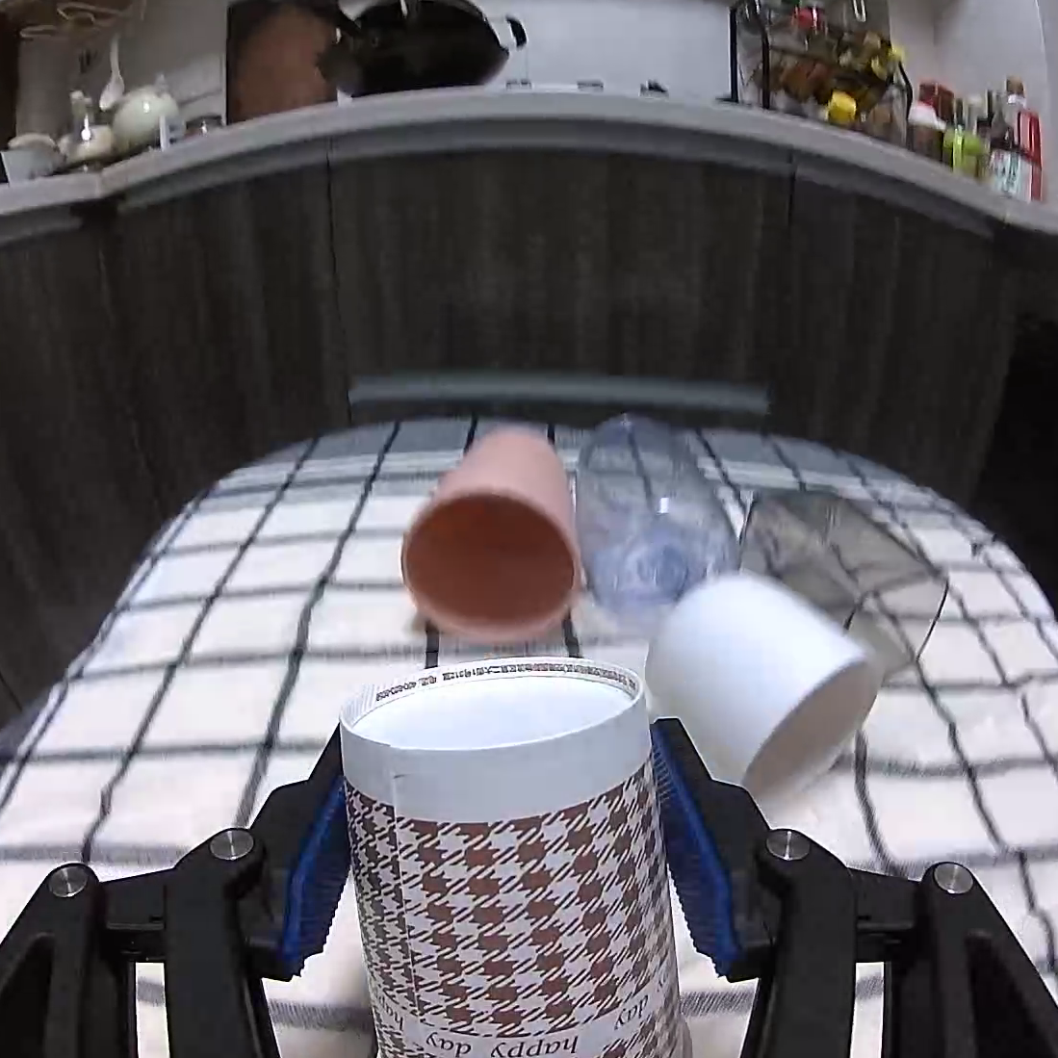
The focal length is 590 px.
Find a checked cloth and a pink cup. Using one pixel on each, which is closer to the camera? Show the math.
Checked cloth: pixel (149, 756), depth ~ 19.9 cm
Pink cup: pixel (497, 540), depth ~ 25.9 cm
Comparison: 19.9 < 25.9
Closer: checked cloth
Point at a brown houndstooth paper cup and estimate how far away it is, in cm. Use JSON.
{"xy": [515, 902], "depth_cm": 7.3}
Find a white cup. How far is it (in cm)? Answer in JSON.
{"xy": [764, 685], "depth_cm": 15.7}
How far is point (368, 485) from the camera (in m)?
0.389
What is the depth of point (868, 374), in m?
0.707
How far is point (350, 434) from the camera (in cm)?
47.0
